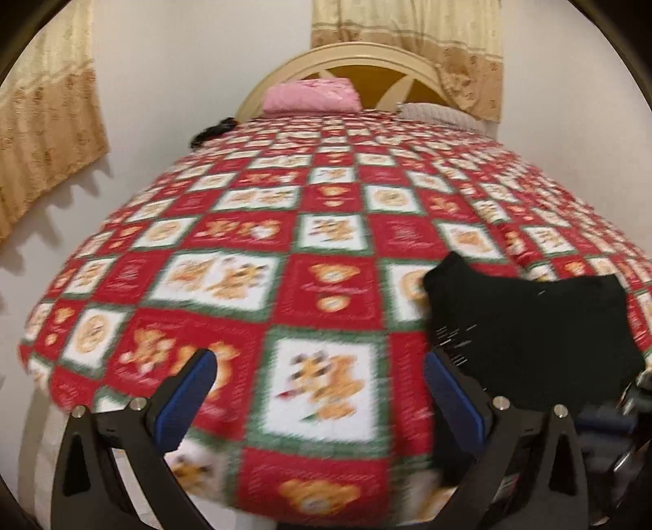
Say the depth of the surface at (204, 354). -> Approximately 101 millimeters.
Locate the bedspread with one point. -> (261, 228)
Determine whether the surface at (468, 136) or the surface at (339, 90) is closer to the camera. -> The surface at (468, 136).
